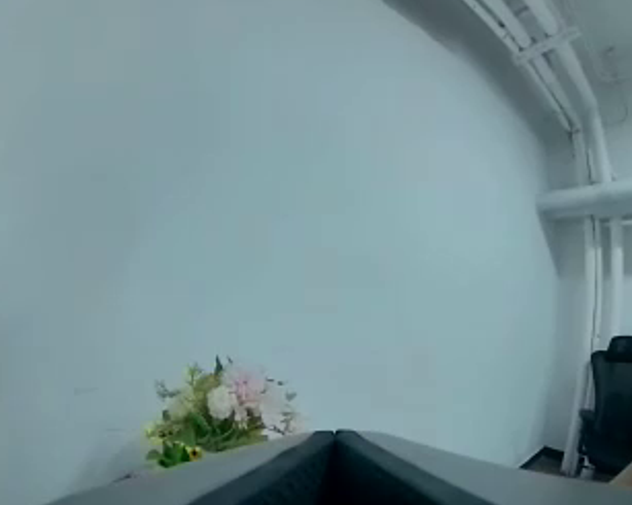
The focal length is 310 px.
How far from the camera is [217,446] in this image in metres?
0.41

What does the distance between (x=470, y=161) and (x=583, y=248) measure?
1.28 metres

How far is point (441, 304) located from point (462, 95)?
100.6cm

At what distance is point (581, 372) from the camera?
1.61 m

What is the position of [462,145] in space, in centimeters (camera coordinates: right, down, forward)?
(65.7, -49.9, 130.2)

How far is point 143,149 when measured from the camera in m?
0.66

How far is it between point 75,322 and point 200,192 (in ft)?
1.32

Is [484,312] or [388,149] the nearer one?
[388,149]

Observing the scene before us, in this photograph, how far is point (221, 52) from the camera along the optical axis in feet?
2.49

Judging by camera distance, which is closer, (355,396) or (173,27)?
(173,27)

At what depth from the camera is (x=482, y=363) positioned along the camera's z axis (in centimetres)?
132.6

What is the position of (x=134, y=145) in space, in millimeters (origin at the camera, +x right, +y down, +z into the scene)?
(-409, -246, 645)

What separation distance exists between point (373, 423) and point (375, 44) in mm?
1396

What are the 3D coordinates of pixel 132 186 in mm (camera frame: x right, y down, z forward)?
(-407, -150, 642)

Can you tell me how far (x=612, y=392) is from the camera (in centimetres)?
131.2

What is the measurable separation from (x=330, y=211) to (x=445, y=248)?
567 mm

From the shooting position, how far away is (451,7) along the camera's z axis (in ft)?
4.52

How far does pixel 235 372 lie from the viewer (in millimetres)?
432

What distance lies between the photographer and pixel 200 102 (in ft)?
2.39

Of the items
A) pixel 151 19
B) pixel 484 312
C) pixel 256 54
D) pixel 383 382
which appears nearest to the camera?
pixel 151 19

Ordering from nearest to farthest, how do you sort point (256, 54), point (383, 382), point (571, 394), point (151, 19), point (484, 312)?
1. point (151, 19)
2. point (256, 54)
3. point (383, 382)
4. point (484, 312)
5. point (571, 394)

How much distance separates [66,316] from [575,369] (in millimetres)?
2717

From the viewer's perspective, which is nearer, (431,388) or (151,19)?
(151,19)
